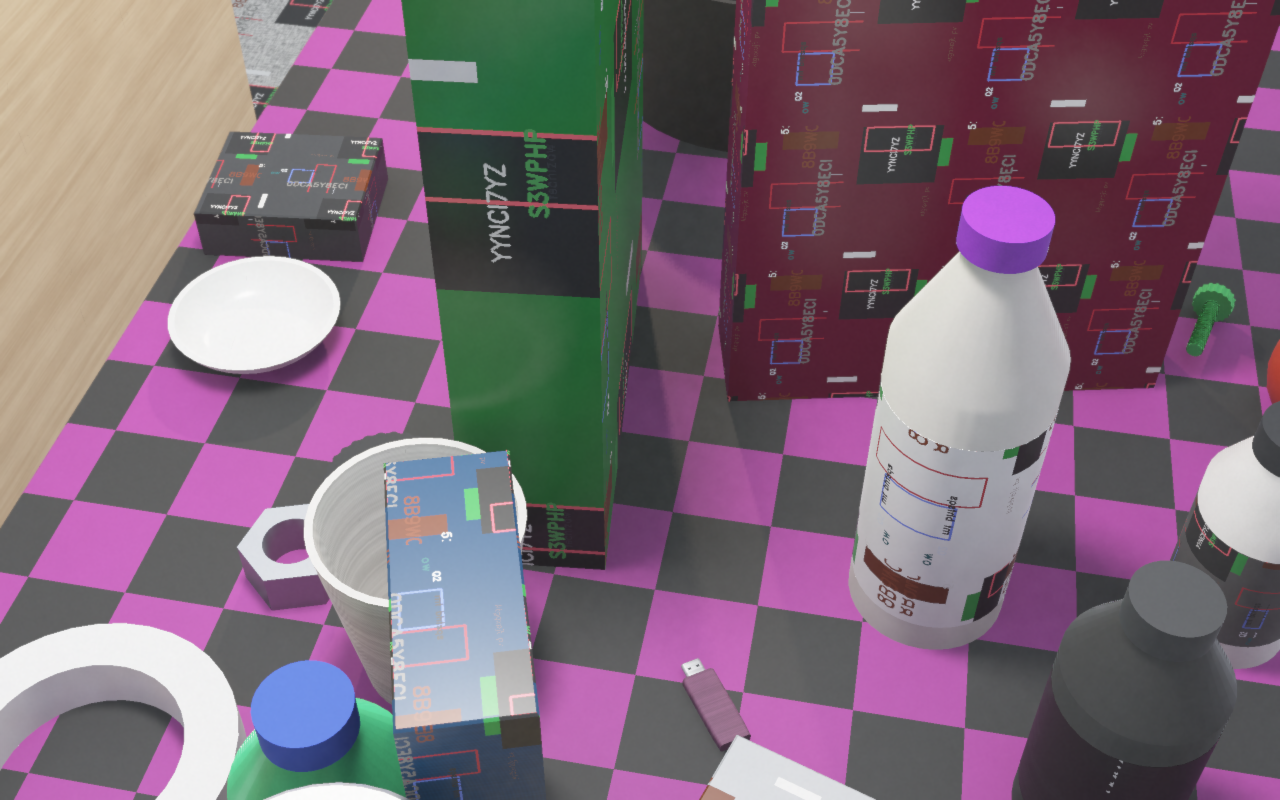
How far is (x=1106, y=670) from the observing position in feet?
1.597

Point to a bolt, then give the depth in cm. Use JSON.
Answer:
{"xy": [1209, 312], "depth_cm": 74.0}

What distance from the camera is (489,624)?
41.1 cm

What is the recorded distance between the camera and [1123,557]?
650 millimetres

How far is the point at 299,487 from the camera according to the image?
26.61 inches

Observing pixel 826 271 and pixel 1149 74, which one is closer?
pixel 1149 74

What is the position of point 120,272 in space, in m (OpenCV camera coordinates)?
(-0.414, -0.102, 1.211)

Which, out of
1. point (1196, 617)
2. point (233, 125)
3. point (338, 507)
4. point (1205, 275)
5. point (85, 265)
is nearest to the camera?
point (1196, 617)

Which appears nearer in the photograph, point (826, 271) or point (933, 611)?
point (933, 611)

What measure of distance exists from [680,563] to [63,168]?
0.676 metres

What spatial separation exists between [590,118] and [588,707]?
240 mm

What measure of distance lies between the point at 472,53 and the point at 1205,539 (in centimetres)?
33.1

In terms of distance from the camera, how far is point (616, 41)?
540 millimetres

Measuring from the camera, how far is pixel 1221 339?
0.746 meters

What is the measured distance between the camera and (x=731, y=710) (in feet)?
1.934

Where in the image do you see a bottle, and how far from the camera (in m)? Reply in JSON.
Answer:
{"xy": [1134, 694], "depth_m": 0.481}

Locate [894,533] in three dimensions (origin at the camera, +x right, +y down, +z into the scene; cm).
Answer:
(9.7, 5.1, 57.9)

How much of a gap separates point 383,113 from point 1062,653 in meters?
0.534

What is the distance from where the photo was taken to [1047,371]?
520 mm
